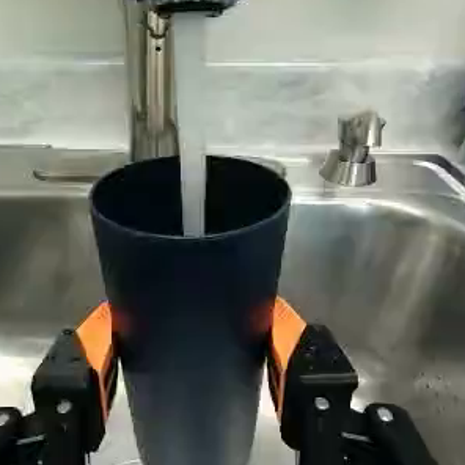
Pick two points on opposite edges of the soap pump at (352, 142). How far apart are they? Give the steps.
Real size ~ 6.4 cm
Opposite edges: (347, 184), (357, 114)
Apparent size = sqrt((357 - 347)**2 + (184 - 114)**2) = 71 px
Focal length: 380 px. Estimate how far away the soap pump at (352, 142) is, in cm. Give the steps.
Depth = focal length * real size / apparent size = 380 * 6.4 / 71 = 34.3 cm
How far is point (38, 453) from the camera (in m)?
0.116
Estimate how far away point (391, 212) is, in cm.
32.6
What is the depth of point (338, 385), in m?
0.120
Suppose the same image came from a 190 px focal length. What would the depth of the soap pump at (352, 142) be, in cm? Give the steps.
Depth = focal length * real size / apparent size = 190 * 6.4 / 71 = 17.1 cm
